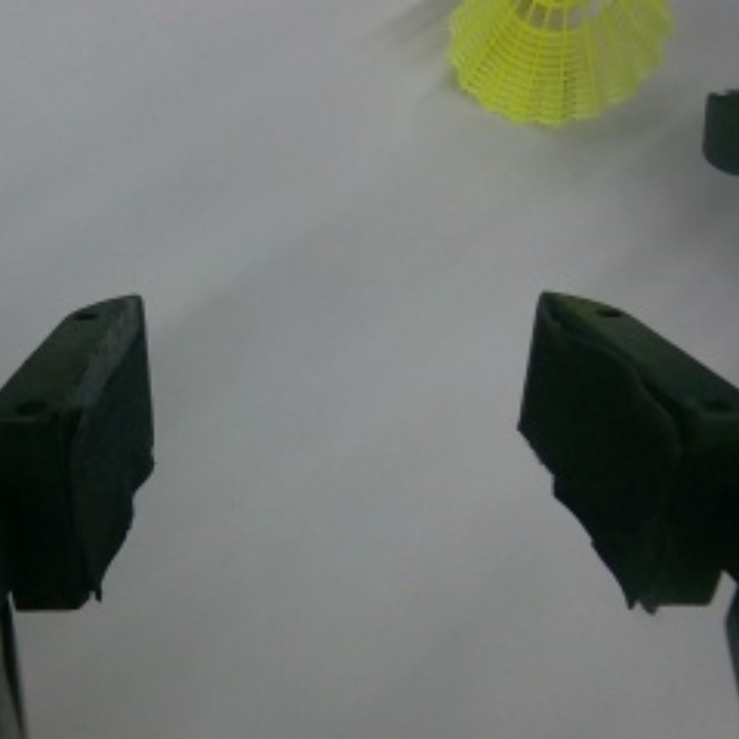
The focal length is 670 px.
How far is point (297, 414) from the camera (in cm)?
21.4
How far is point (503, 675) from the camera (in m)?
0.211
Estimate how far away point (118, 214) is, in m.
0.215
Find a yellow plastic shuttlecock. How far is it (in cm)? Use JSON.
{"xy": [552, 56], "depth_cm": 23.4}
